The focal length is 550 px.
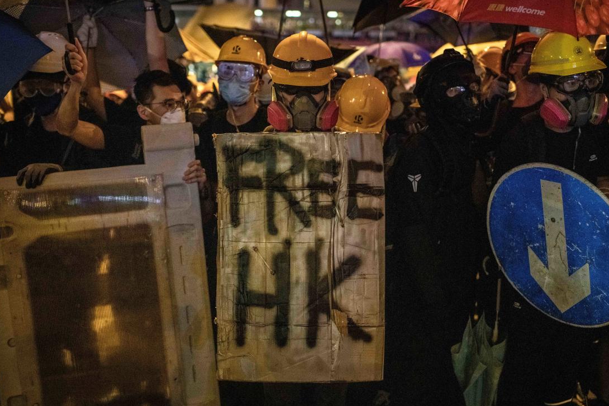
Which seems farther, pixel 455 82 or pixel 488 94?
pixel 488 94

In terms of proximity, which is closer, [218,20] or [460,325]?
[460,325]

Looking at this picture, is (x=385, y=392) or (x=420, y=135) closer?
(x=420, y=135)

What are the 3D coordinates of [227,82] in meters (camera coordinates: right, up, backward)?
(-0.55, 0.86, -3.99)

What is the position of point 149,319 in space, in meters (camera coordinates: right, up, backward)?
(-0.84, -0.63, -3.01)

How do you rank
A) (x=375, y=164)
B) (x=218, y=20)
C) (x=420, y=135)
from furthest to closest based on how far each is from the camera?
(x=218, y=20) > (x=420, y=135) > (x=375, y=164)

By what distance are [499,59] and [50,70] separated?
4.43 metres

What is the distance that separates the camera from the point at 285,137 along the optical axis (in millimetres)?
2745

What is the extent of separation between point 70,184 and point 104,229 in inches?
11.4

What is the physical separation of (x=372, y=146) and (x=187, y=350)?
1492 mm

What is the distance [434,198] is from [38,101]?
8.29 ft

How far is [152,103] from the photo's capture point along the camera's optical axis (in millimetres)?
3666

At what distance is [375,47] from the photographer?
32.1 feet

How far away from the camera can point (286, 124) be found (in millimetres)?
3057

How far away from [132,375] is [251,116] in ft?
6.27

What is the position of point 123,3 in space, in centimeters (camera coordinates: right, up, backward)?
(-161, 178, -500)

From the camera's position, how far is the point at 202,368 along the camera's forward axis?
120 inches

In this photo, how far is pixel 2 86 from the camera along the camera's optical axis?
2804mm

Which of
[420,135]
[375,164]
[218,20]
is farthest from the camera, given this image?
[218,20]

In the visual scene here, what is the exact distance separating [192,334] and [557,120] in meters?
2.43

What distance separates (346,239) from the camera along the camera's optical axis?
8.98 feet

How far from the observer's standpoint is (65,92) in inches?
138

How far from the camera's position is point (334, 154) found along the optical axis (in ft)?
8.97
